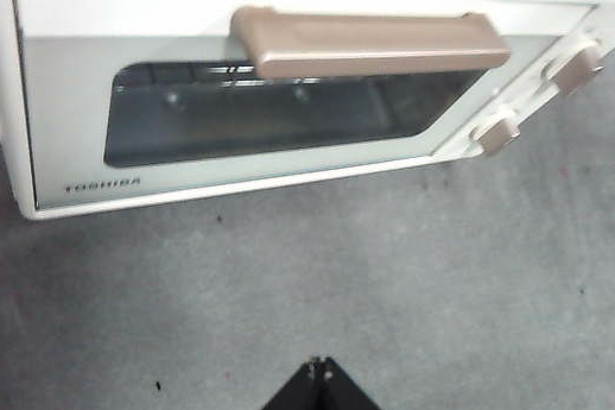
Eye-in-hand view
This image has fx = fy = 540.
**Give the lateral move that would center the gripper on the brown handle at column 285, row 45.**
left by 14 mm

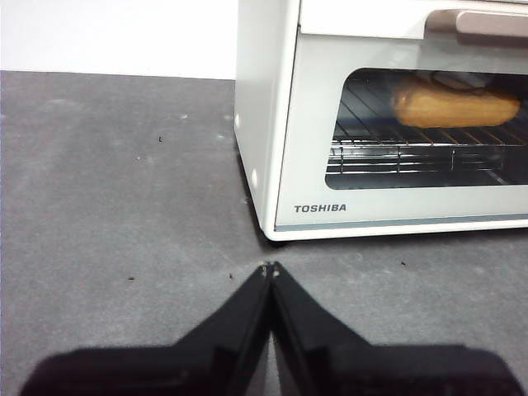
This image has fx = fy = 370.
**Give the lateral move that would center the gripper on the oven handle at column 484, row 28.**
right by 110 mm

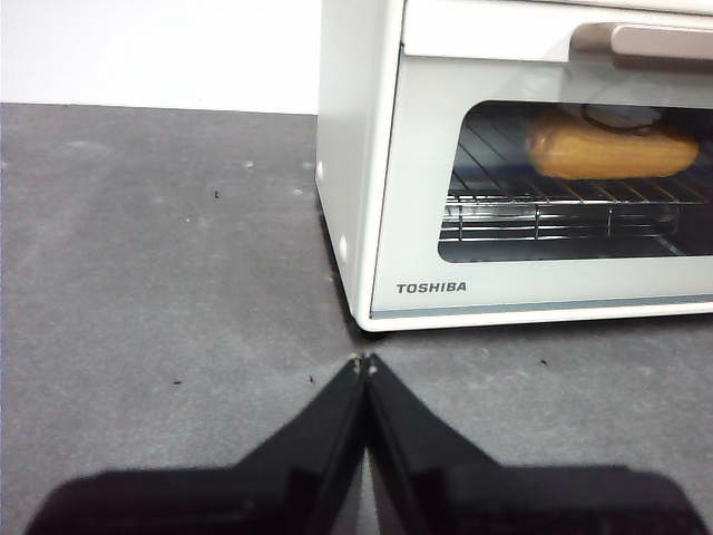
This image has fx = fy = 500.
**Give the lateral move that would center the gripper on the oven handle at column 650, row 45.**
right by 109 mm

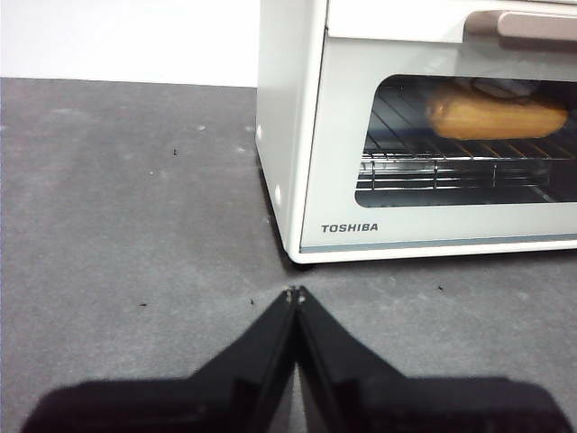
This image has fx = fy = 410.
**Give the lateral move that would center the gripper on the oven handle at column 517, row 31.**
right by 104 mm

